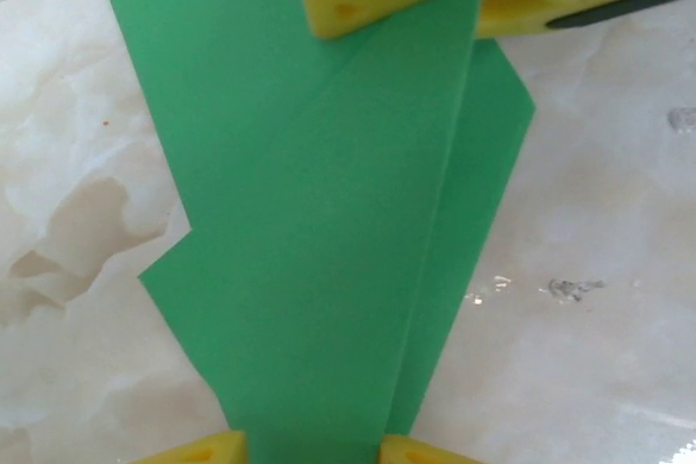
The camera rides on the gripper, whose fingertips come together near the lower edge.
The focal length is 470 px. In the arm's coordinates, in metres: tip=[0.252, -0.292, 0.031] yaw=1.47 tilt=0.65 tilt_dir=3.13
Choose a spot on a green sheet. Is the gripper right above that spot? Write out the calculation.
Green sheet: pixel (306, 144)
Spot straight below the gripper: (316, 442)
Error right in the image: about -0.003 m
Error up in the image: about 0.076 m
Image right, in the arm's axes = (cos(yaw), sin(yaw)) = (cos(1.47), sin(1.47)) = (0.101, 0.995)
Image up, in the arm's axes = (-sin(yaw), cos(yaw)) = (-0.995, 0.101)
Move = error right * image right + error up * image up = -0.003 * (0.101, 0.995) + 0.076 * (-0.995, 0.101) = (-0.076, 0.005) m
Goal = tip + move = (0.252, -0.292) + (-0.076, 0.005) = (0.176, -0.287) m
Distance to move = sqrt((-0.076)^2 + 0.005^2) = 0.076 m
Lined up (within 0.02 m)? 0.076 >= 0.02, so no
